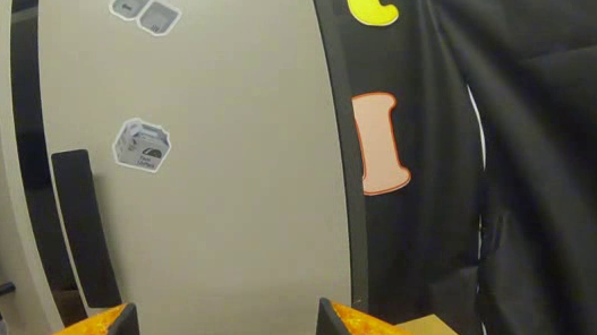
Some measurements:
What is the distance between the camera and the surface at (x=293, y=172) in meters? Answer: about 0.304 m
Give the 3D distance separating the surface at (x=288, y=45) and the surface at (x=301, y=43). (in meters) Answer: about 0.013 m
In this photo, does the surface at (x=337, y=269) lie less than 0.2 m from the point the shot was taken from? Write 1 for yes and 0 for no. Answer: 0
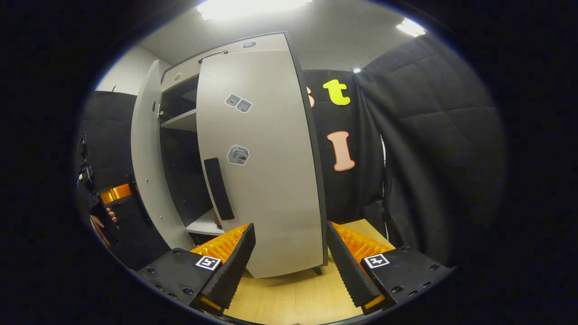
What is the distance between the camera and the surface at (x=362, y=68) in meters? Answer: about 0.835 m
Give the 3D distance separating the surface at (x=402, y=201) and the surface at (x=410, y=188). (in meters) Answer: about 0.148 m
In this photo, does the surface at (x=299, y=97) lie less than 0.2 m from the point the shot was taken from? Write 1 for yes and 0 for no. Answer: 0
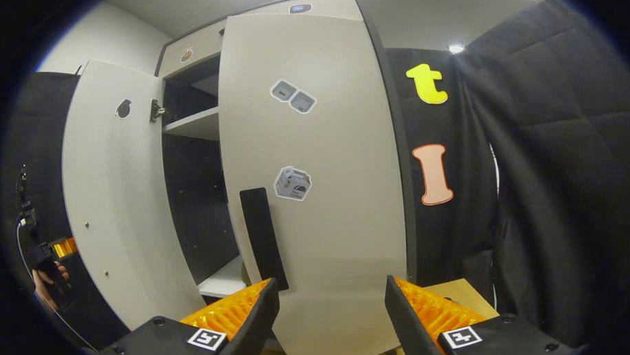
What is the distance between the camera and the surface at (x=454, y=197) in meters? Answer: about 0.920 m
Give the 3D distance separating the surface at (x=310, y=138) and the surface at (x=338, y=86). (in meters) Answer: about 0.105 m
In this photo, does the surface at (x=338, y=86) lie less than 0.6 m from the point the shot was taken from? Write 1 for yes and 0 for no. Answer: 1
